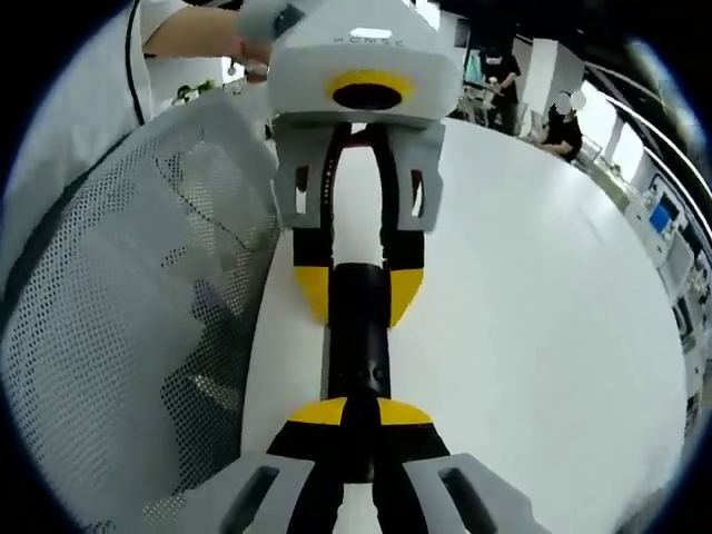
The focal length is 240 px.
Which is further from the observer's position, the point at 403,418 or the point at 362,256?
the point at 362,256

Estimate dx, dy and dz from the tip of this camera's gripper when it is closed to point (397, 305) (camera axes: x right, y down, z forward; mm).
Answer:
(15, -42, 24)

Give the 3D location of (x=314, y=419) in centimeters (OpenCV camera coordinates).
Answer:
(-1.7, 5.4, 8.1)

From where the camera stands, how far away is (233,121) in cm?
17.9

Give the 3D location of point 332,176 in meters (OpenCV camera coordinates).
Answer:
(-0.014, -0.059, 0.118)

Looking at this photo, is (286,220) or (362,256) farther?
(362,256)

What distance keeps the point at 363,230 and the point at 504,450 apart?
0.758ft

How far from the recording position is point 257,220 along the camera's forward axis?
0.228m

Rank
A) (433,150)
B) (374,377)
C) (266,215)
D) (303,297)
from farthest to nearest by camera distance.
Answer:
(266,215), (303,297), (374,377), (433,150)

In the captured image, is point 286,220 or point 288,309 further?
point 288,309

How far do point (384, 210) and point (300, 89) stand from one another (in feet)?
0.272

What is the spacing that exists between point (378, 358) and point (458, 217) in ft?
0.641

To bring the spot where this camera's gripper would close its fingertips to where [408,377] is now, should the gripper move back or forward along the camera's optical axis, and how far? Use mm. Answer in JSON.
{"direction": "forward", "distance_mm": 21}

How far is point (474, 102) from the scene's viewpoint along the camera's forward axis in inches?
54.50

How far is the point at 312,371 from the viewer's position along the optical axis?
14.8 cm

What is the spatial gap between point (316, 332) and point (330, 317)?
0.049 ft

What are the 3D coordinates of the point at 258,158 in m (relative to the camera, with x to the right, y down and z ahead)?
(-0.113, -0.144, 0.223)

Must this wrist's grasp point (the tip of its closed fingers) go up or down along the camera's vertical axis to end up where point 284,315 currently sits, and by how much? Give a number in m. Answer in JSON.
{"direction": "up", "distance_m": 0.032}

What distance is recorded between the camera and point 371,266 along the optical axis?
0.588 ft

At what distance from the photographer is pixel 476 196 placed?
0.283 m

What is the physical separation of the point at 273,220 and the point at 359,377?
19.7cm

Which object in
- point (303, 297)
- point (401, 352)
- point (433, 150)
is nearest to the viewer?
point (433, 150)

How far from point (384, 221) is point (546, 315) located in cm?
19.2

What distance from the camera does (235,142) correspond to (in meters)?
0.192

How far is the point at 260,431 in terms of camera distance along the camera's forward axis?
0.396 ft

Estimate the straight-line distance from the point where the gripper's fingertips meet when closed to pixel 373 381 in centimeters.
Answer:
0.7

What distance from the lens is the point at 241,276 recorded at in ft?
0.663
